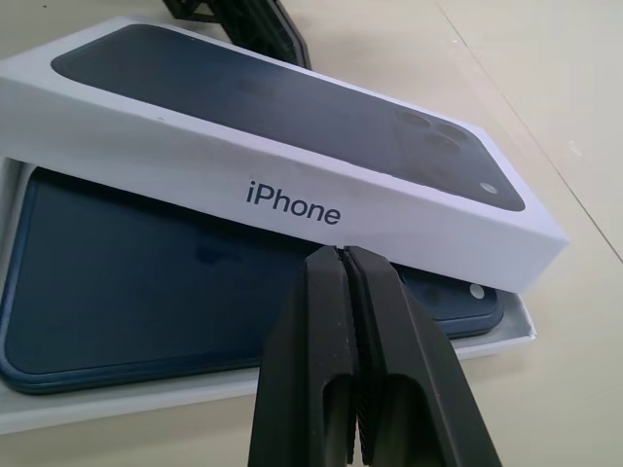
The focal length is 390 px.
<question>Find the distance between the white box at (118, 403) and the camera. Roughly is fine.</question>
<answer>about 0.09 metres</answer>
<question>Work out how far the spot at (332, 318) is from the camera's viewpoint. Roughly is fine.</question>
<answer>about 0.06 metres</answer>
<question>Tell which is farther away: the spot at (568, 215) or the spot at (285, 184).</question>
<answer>the spot at (568, 215)</answer>
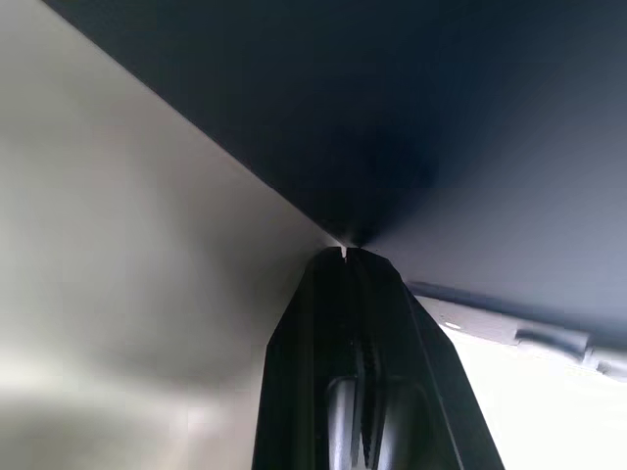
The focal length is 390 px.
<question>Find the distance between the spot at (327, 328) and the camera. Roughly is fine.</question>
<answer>about 0.06 metres</answer>
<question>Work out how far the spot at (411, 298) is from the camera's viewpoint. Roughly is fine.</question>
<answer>about 0.07 metres</answer>
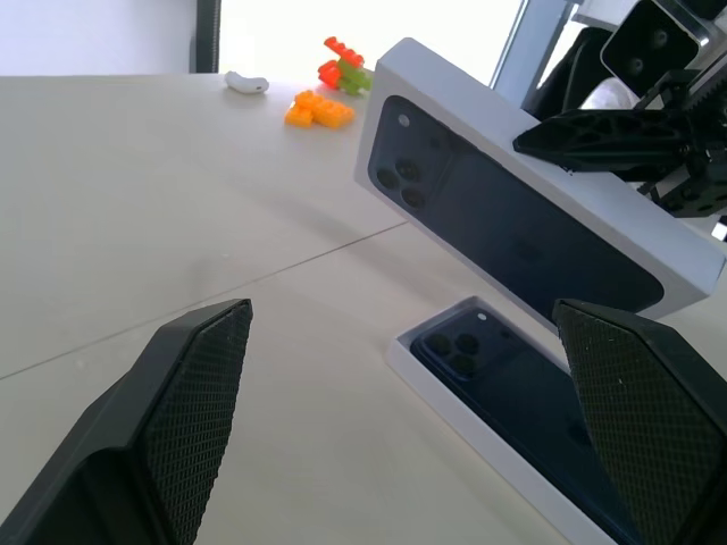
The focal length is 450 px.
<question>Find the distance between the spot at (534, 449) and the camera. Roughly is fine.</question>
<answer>about 0.23 metres</answer>
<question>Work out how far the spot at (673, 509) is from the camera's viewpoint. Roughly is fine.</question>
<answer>about 0.06 metres</answer>
